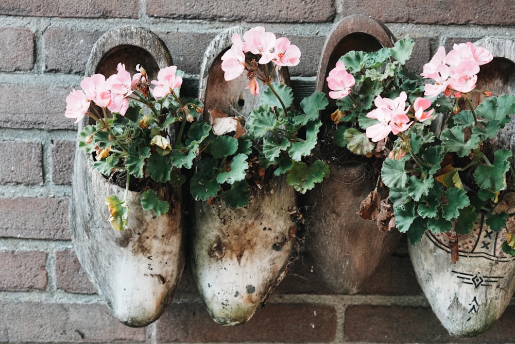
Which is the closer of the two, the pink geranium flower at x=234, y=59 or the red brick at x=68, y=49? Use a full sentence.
Of the pink geranium flower at x=234, y=59 and the red brick at x=68, y=49, the lower depth value goes to the pink geranium flower.
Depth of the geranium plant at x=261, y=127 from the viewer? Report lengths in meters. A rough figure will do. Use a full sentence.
The geranium plant at x=261, y=127 is at a depth of 0.74m.
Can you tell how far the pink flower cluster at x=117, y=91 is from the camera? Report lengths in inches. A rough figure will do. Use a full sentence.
The distance from the camera to the pink flower cluster at x=117, y=91 is 28in.
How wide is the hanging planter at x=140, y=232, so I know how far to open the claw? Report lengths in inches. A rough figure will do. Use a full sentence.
The hanging planter at x=140, y=232 has a width of 4in.
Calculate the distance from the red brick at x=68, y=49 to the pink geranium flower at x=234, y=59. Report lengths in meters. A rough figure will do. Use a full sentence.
The actual distance between the red brick at x=68, y=49 and the pink geranium flower at x=234, y=59 is close to 0.28m.
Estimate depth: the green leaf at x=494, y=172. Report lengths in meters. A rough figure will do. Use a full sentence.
Along the camera's viewing axis, the green leaf at x=494, y=172 is 0.72m out.
